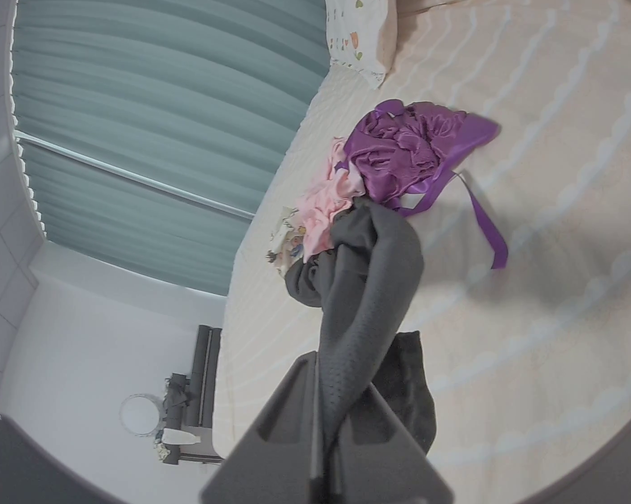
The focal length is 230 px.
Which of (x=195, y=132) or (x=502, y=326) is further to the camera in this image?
(x=195, y=132)

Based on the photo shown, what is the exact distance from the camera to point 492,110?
0.692 feet

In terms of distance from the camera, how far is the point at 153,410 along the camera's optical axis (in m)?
2.075

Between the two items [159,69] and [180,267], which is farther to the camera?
[180,267]

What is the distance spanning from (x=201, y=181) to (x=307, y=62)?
1208mm

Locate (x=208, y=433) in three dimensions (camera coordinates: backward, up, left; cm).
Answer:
(-199.7, -194.3, 112.3)

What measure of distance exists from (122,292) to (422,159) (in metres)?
3.331

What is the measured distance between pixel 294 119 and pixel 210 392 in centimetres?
281.7

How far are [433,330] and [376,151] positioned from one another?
256mm

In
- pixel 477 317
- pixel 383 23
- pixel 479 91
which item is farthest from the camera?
pixel 383 23

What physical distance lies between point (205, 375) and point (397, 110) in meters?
3.009

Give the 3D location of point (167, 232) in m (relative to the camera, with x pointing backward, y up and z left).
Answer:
(-2.130, 0.181, 1.504)

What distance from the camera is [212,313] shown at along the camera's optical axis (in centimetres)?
288.9

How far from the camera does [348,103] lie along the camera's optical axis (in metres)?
0.625

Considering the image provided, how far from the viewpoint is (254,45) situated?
3.413 feet

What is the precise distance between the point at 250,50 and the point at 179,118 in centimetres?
67.1

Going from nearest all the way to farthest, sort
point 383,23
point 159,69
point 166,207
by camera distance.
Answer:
point 383,23, point 159,69, point 166,207

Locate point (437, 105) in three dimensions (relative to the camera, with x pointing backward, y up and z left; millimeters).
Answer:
(-277, 212, -180)

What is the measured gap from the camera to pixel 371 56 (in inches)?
17.46

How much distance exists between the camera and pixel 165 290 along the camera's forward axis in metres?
2.687

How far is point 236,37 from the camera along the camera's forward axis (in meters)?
0.987

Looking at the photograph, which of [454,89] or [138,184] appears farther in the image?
[138,184]

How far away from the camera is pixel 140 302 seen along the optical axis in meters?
2.441
